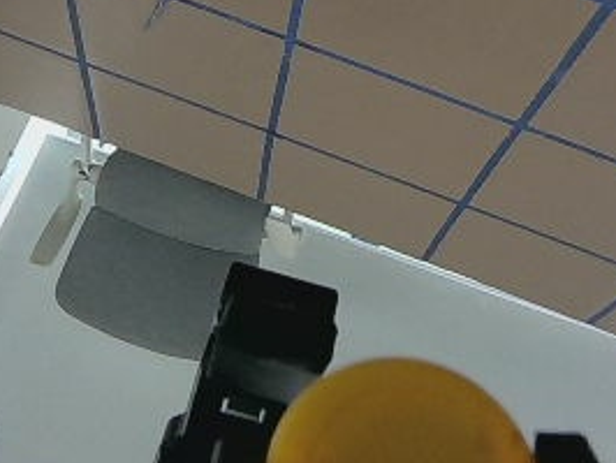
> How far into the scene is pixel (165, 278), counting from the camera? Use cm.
About 239.0 cm from the camera.
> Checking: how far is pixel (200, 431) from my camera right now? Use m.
Roughly 0.257 m from the viewpoint.
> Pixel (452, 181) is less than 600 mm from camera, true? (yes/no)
No.
